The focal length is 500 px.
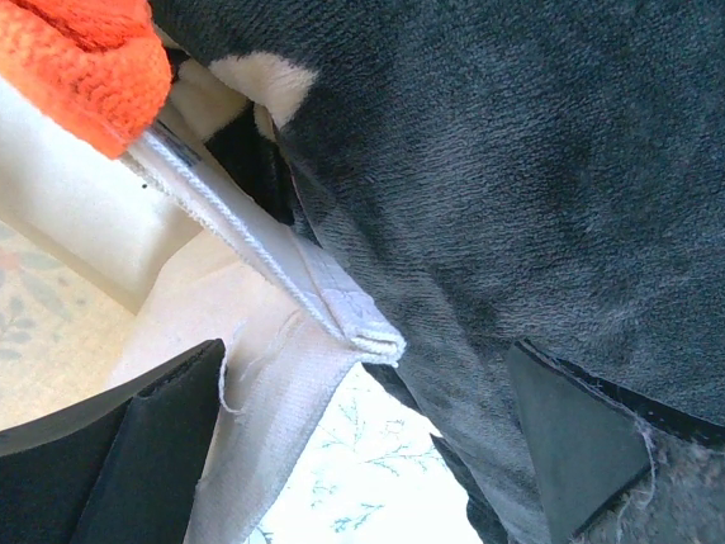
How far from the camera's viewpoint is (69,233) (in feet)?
1.004

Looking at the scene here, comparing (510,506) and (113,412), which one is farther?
(510,506)

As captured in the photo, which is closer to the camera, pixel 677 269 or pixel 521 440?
pixel 677 269

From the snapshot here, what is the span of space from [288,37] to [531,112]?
0.228 ft

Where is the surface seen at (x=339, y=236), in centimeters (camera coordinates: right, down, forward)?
(-0.9, -1.4, 19.8)

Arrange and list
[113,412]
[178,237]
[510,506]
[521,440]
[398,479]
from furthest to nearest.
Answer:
[398,479] > [178,237] > [510,506] > [521,440] > [113,412]

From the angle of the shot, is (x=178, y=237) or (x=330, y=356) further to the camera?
(x=178, y=237)

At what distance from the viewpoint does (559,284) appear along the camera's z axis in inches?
5.85

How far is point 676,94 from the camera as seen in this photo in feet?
0.370

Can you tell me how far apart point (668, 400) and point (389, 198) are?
11.3 centimetres

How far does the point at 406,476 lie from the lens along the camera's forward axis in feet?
1.358

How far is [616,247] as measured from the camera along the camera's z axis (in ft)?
0.444

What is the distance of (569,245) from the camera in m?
0.139

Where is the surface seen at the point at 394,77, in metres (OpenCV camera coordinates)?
(0.009, -0.051, 0.132)

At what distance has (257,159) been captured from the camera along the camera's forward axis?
0.781 feet

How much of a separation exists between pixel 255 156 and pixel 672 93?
0.575 feet

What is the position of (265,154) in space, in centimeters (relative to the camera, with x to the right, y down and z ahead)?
(-4.6, -5.6, 23.8)

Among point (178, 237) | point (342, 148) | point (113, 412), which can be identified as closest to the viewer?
point (113, 412)

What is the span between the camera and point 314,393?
11.8 centimetres

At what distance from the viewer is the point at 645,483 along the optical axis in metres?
0.068

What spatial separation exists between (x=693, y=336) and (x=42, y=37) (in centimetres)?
17.0
